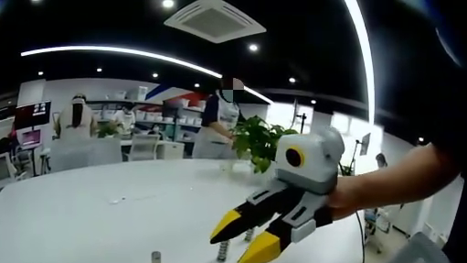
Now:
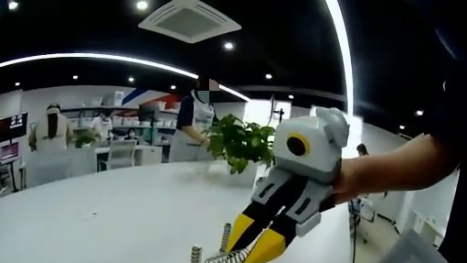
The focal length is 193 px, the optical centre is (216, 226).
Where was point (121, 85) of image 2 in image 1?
[145, 81]
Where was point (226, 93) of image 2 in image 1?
[249, 94]
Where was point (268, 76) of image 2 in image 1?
[291, 80]
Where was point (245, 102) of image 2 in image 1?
[267, 104]
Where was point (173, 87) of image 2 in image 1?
[196, 85]
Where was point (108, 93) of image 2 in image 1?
[132, 88]
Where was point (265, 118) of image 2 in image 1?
[288, 121]
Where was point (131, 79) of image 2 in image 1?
[155, 75]
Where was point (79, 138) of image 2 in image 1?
[102, 130]
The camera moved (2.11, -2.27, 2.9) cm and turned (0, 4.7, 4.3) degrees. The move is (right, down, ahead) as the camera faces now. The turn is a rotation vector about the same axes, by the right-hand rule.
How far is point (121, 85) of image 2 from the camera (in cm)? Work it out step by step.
Same point in image 1: (145, 81)
Lens distortion: too large to triangulate
Estimated depth: about 354.1 cm
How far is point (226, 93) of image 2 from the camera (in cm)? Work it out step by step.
Same point in image 1: (249, 94)
Lens distortion: too large to triangulate
Estimated depth: about 488.1 cm
